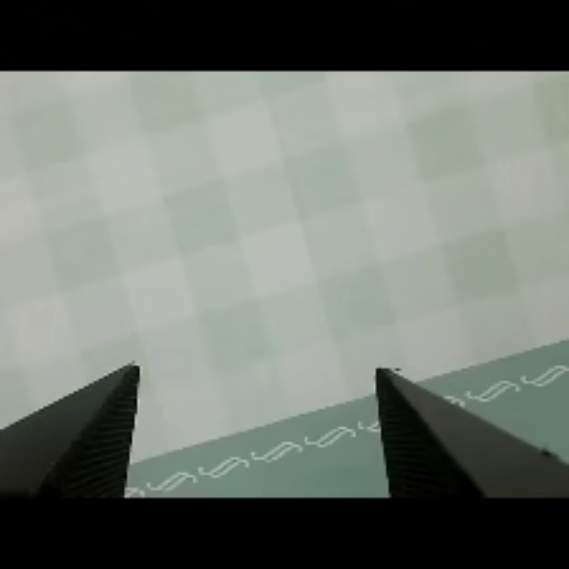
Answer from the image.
Question: Can you measure the spot at (237, 247) to the spot at (107, 369)?
(A) 11.3 cm
(B) 17.7 cm
Answer: A

Question: Give me the range from the camera to the spot at (242, 255).
(A) 79.9 cm
(B) 37.9 cm
Answer: B

Question: Would you say the spot at (237, 247) sits under 24 cm away from the camera?
(A) No
(B) Yes
Answer: A

Question: Would you say the spot at (323, 232) sits under 18 cm away from the camera?
(A) Yes
(B) No
Answer: B

